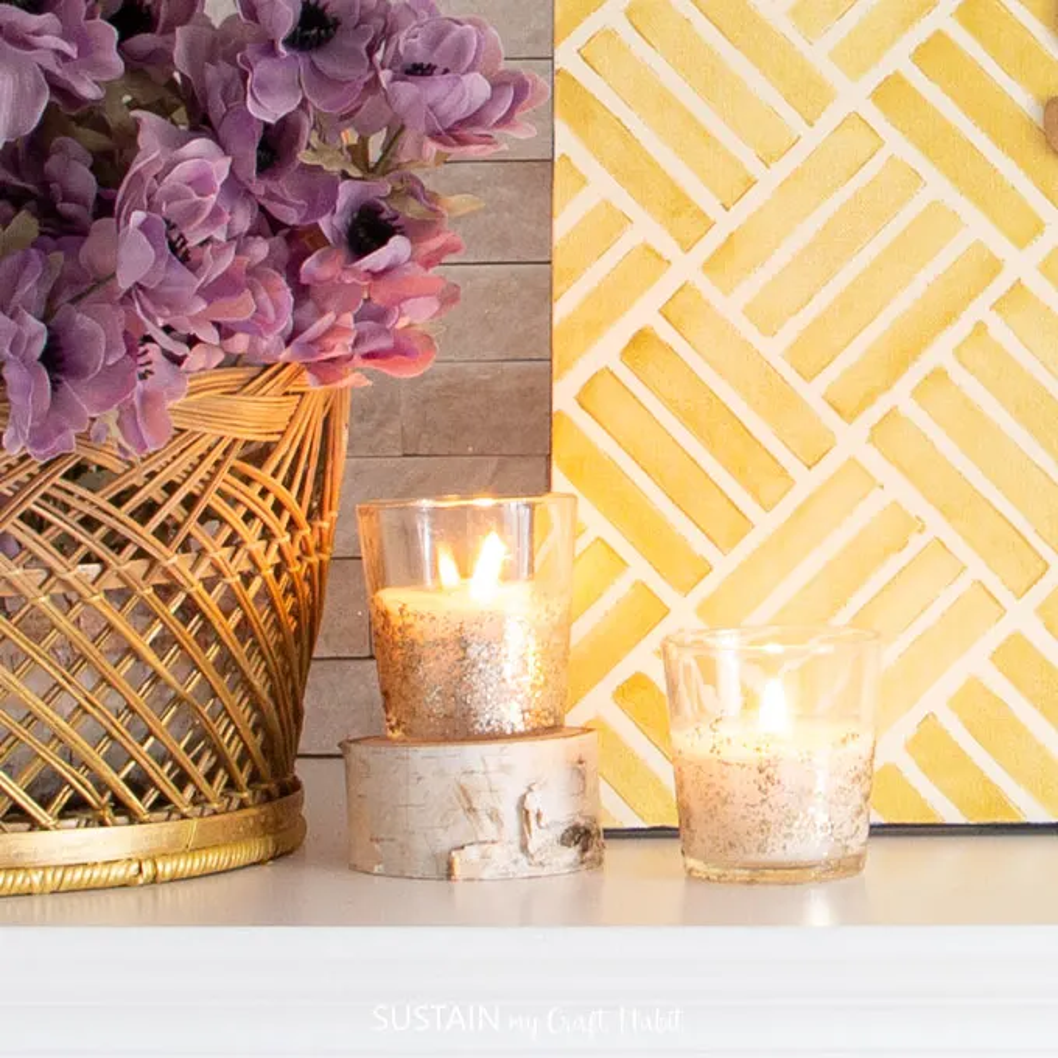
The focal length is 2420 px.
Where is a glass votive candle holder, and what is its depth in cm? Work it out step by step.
Position in the image: (772, 749)
Endpoints: (772, 627), (775, 879)
Apparent span = √((775 - 772)² + (879 - 627)²) = 252 px
True span ≈ 7.0 cm
Depth = focal length · true span / apparent span = 2420 · 7.0 / 252 = 67.2 cm
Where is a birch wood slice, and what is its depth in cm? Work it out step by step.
Position in the image: (473, 806)
Endpoints: (349, 809), (598, 803)
Apparent span = √((598 - 349)² + (809 - 803)²) = 249 px
True span ≈ 7.0 cm
Depth = focal length · true span / apparent span = 2420 · 7.0 / 249 = 68.0 cm
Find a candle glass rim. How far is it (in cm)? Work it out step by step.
Position in the image: (464, 501)
Endpoints: (357, 506), (576, 498)
Apparent span = √((576 - 357)² + (506 - 498)²) = 219 px
True span ≈ 6.3 cm
Depth = focal length · true span / apparent span = 2420 · 6.3 / 219 = 69.6 cm
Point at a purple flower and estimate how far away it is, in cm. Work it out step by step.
Position in the image: (178, 232)
Endpoints: (168, 123), (171, 344)
Apparent span = √((171 - 168)² + (344 - 123)²) = 221 px
True span ≈ 5.6 cm
Depth = focal length · true span / apparent span = 2420 · 5.6 / 221 = 61.3 cm
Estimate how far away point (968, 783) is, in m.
0.747
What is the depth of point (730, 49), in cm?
75.8
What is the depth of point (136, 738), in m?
0.675
